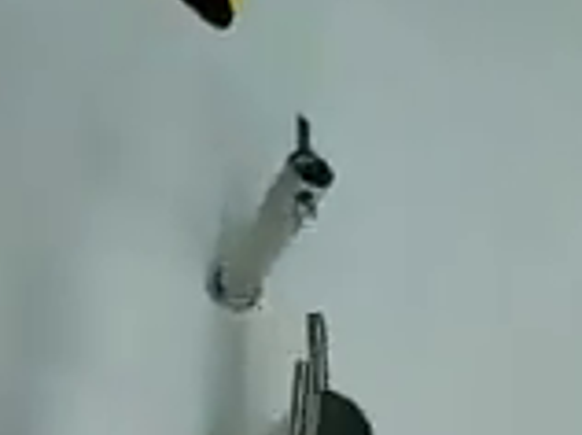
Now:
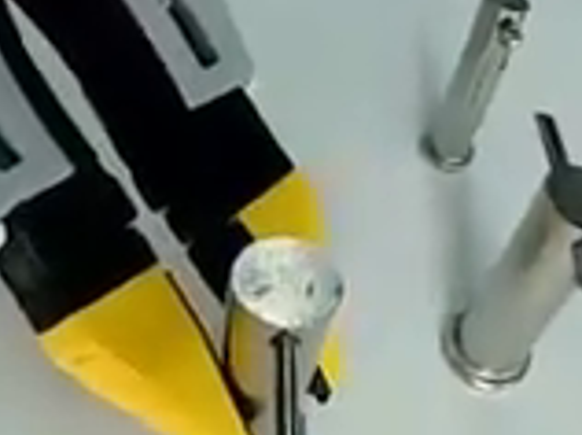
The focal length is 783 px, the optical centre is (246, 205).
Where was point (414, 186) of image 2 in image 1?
[195, 315]
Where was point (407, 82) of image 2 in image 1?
[208, 198]
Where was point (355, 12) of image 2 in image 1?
[173, 109]
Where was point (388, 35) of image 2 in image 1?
[202, 139]
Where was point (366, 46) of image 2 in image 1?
[175, 151]
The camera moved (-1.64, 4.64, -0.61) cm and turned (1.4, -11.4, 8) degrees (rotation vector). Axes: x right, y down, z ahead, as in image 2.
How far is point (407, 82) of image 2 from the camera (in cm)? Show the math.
Match in image 1: (208, 198)
Lens distortion: small
Corrected for the turn = (208, 198) rotated by (-1.4, 11.4, -8) degrees = (365, 212)
Parallax in y = 212 - 82 = 130 px
Pixels from centre = 212 - 205 = 7 px
Depth = (focal length * move down - pixels from centre * move ahead) / parallax = (783 * 4.64 - 7 * (-0.61)) / 130 = (3633.12 - (-4.27)) / 130 = 3637.39 / 130 = 28.0 cm
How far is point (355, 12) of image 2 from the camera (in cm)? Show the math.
Match in image 1: (173, 109)
Lens distortion: small
Corrected for the turn = (173, 109) rotated by (-1.4, 11.4, -8) degrees = (317, 129)
Parallax in y = 129 - 12 = 117 px
Pixels from centre = 129 - 205 = -76 px
Depth = (focal length * move down - pixels from centre * move ahead) / parallax = (783 * 4.64 - (-76) * (-0.61)) / 117 = (3633.12 - 46.36) / 117 = 3586.76 / 117 = 30.7 cm
